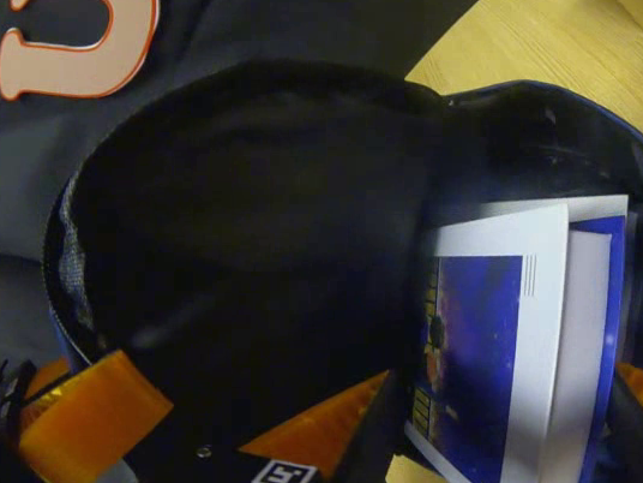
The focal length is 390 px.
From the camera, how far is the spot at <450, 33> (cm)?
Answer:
42 cm from the camera.
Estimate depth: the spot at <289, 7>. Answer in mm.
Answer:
358 mm.
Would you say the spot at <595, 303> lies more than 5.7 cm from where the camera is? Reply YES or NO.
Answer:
YES
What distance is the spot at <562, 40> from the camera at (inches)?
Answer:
I'd say 10 in.
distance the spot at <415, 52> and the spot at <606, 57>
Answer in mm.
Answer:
Looks like 250 mm.
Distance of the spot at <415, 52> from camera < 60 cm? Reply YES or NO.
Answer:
YES
